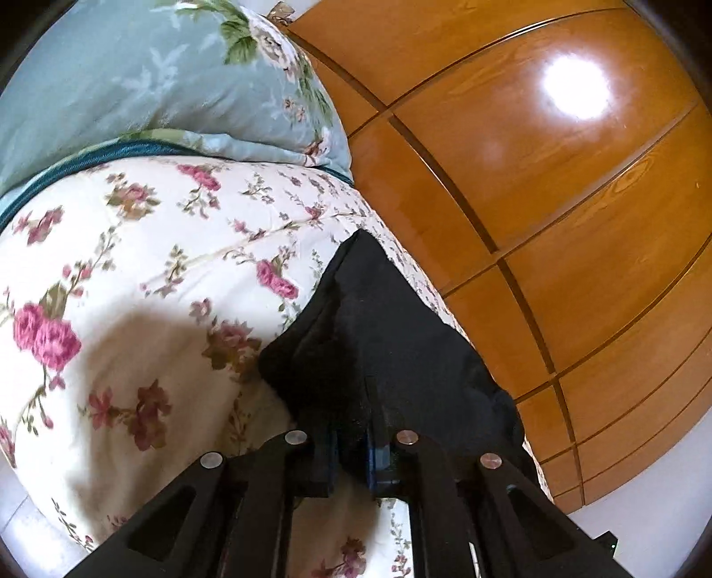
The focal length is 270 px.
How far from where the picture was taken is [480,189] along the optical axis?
0.481 meters

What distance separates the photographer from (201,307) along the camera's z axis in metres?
0.098

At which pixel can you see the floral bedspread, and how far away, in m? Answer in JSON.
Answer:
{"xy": [132, 276], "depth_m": 0.076}

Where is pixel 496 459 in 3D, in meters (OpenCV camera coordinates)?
(0.042, 0.044, 0.061)

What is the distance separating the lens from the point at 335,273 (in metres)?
0.204

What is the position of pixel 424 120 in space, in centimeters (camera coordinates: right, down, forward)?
(15.2, -38.2, 45.3)

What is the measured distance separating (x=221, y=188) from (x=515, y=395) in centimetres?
79.9

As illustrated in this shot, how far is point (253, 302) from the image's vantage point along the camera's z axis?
0.406 feet

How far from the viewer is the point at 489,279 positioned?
1.798ft

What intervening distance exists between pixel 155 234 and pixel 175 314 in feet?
0.130

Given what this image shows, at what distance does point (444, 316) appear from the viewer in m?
0.464

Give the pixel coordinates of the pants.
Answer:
[379,338]

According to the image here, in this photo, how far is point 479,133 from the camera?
432 millimetres

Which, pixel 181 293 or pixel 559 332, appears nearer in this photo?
pixel 181 293

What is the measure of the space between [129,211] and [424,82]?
59.6 cm

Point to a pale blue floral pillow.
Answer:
(146, 80)

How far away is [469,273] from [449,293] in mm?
65

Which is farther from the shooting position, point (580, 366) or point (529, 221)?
point (580, 366)

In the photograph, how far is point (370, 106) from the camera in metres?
0.465

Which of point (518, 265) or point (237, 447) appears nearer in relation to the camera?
point (237, 447)
